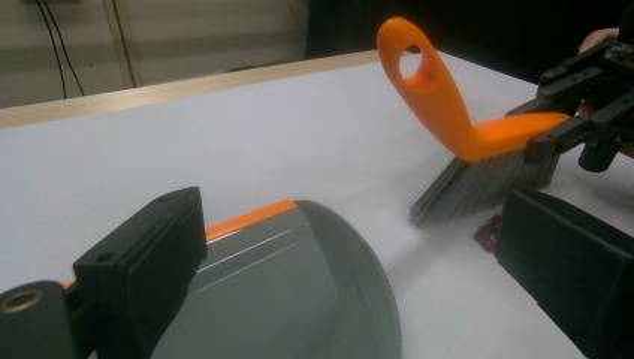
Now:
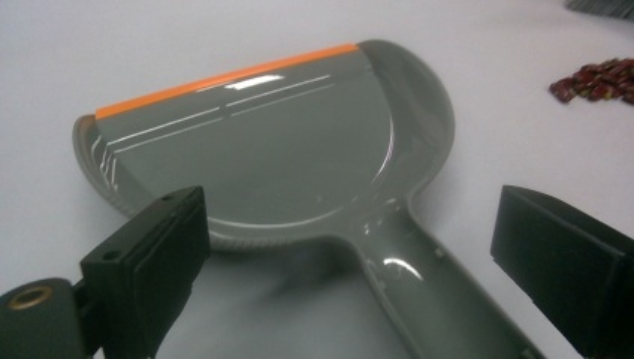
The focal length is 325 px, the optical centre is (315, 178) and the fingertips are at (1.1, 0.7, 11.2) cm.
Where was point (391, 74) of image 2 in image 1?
[327, 233]
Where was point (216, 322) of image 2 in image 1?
out of view
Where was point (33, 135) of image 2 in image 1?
out of view
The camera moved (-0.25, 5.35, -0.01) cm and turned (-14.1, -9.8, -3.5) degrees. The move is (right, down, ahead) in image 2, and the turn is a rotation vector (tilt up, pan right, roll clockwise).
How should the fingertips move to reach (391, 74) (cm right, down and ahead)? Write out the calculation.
Same point in image 1: (327, 233)
Lens distortion: small
Without the rotation = (327, 233) rotated by (14.1, 9.8, 3.5) degrees = (382, 155)
Parallax in y = 155 - 74 = 81 px
Pixels from centre = 155 - 178 = -23 px
Depth = (focal length * move down - pixels from centre * move ahead) / parallax = (325 * 5.35 - (-23) * (-0.01)) / 81 = (1738.75 - 0.23) / 81 = 1738.52 / 81 = 21.5 cm
Right of the camera = (x - centre x) * depth / focal length = (391 - 315) * 21.5 / 325 = 5.0 cm
Down from the camera = (y - centre y) * depth / focal length = (74 - 178) * 21.5 / 325 = -6.9 cm
From the fingertips = (right, down, depth) - fingertips = (5.0, -6.9, 21.5) - (1.1, 0.7, 11.2) = (3.9, -7.6, 10.3) cm
Between the fingers? no
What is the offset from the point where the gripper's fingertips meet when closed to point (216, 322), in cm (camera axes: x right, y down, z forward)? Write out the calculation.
Same point in image 1: out of view, so can't triangulate
Depth ~ 12.2 cm
Right of the camera = (x - centre x) * depth / focal length = (216 - 315) * 12.2 / 325 = -3.7 cm
Down from the camera = (y - centre y) * depth / focal length = (322 - 178) * 12.2 / 325 = 5.4 cm
From the fingertips = (right, down, depth) - fingertips = (-3.7, 5.4, 12.2) - (1.1, 0.7, 11.2) = (-4.8, 4.7, 1.0) cm
Between the fingers? no
